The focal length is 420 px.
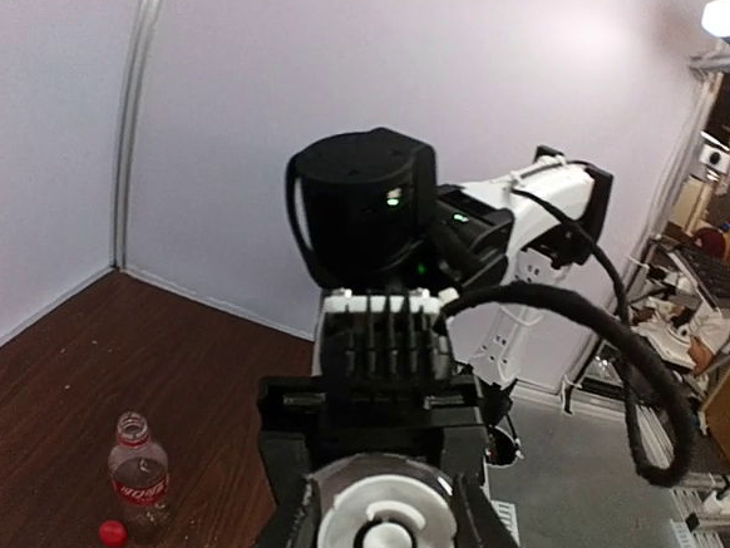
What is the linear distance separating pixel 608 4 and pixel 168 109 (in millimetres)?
836

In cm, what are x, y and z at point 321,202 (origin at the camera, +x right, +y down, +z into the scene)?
(-2.0, -3.3, 19.2)

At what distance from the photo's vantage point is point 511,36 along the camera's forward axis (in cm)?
58.2

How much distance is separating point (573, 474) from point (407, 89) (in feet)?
2.33

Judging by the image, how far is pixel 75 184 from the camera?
0.61 m

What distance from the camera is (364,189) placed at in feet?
0.60

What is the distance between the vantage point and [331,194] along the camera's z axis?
0.616 ft

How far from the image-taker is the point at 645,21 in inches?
20.14

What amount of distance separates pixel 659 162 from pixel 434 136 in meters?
0.40

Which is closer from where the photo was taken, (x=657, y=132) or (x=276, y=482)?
(x=276, y=482)

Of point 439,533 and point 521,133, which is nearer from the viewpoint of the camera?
point 439,533

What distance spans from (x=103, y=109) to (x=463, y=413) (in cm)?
75.1

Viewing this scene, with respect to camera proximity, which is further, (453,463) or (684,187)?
(684,187)

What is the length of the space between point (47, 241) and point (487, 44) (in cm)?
79.6

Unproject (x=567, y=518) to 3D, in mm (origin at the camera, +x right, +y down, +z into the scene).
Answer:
(303, 371, 513)

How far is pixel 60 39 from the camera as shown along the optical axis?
1.469 ft

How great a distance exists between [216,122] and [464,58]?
465 mm

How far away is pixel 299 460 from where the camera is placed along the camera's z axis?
15.2 cm

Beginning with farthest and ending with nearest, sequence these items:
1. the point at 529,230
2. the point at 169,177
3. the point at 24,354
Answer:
the point at 169,177 > the point at 24,354 > the point at 529,230

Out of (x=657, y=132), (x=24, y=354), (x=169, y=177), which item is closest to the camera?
(x=24, y=354)

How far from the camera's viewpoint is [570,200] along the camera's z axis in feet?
1.13

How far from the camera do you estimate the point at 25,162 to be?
1.567 ft

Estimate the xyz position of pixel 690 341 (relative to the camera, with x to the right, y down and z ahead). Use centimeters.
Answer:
(107.2, 22.3, 109.3)
